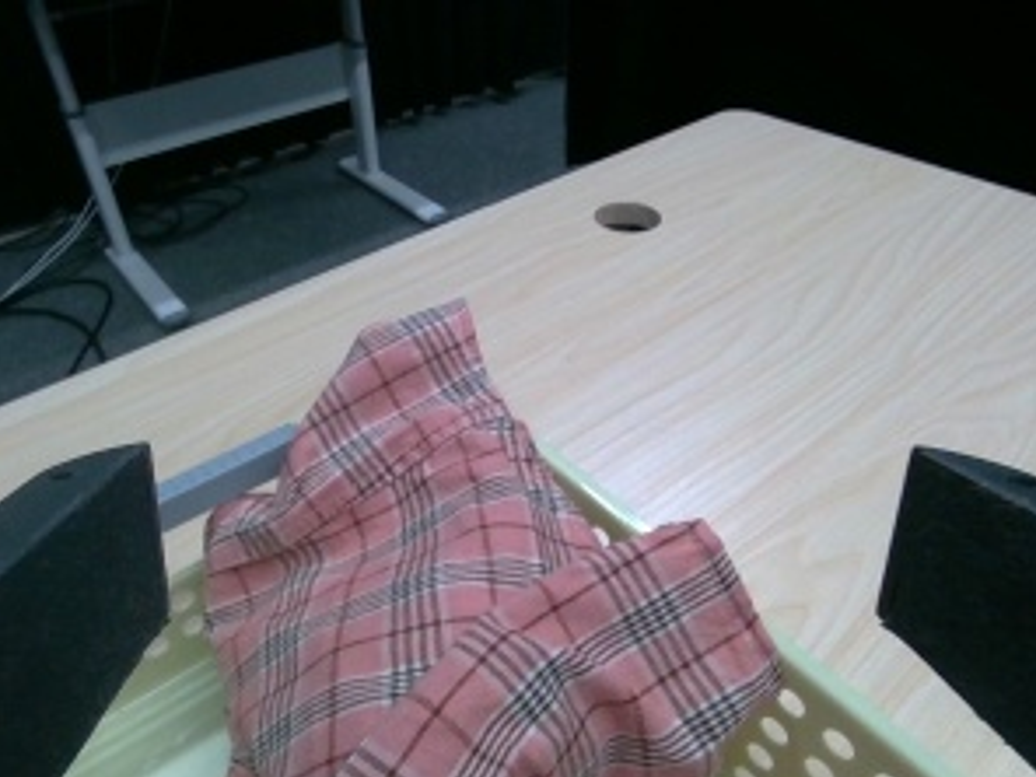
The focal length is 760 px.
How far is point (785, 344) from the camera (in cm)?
44.9
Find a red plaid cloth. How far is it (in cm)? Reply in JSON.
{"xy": [498, 673], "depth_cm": 18.6}
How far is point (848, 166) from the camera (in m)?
0.625
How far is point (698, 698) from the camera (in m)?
0.207
